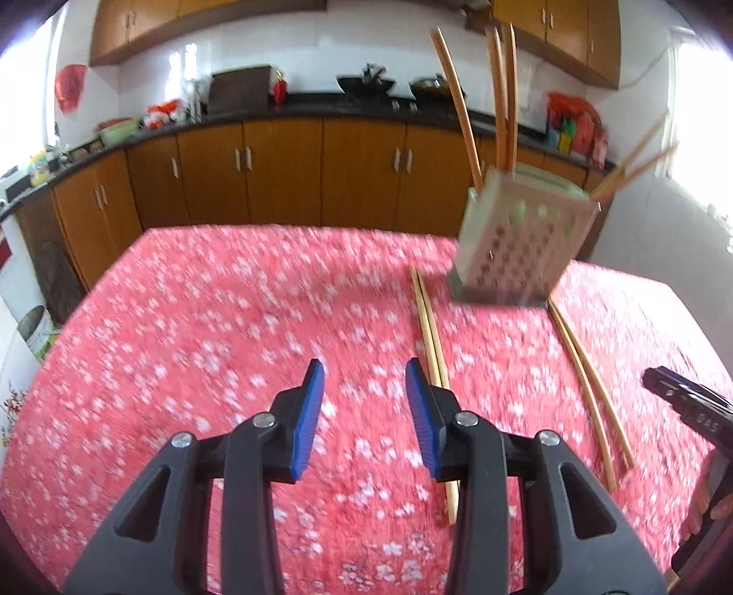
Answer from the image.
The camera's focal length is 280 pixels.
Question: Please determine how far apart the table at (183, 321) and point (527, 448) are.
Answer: 11.0in.

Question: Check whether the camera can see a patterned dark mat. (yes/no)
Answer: No.

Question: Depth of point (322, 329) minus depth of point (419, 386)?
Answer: 5.8in.

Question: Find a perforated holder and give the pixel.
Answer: (517, 247)

